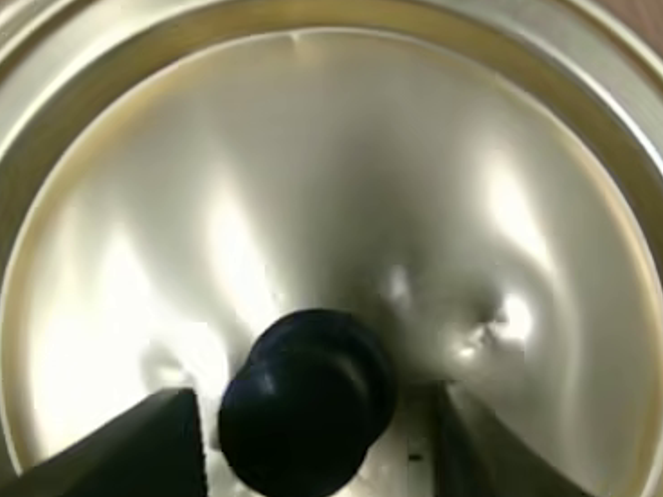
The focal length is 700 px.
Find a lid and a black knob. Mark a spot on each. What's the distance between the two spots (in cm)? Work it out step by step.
Lid: pixel (218, 135), depth: about 15.1 cm
Black knob: pixel (310, 398), depth: about 10.9 cm
Gap across the image: about 5.3 cm
Depth gap = 15.1 - 10.9 = 4.2 cm
Straight-line distance = sqrt(gap across the image^2 + depth gap^2) = sqrt(5.3^2 + 4.2^2) = 6.8 cm
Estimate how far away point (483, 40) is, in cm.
14.6
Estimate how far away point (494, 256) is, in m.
0.148
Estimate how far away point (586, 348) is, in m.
0.147
